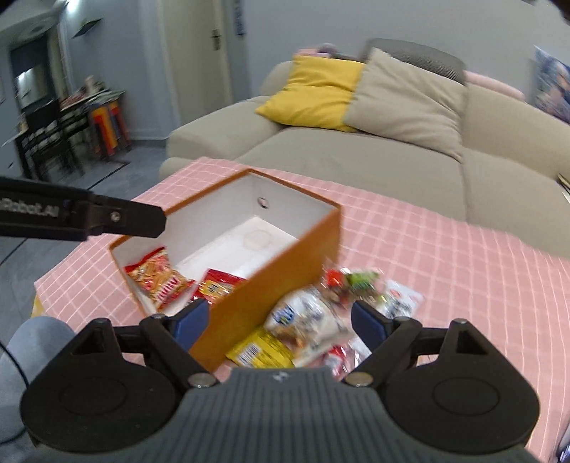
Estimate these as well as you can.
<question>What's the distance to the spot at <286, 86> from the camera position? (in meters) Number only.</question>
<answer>1.05</answer>
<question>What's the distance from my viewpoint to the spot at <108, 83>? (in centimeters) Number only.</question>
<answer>202</answer>
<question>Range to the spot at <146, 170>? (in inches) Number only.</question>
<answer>72</answer>
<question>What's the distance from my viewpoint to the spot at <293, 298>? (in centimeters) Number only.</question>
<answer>32</answer>
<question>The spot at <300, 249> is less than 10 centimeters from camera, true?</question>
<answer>no</answer>
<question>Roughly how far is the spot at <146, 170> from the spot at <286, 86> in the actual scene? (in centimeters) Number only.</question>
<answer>133</answer>
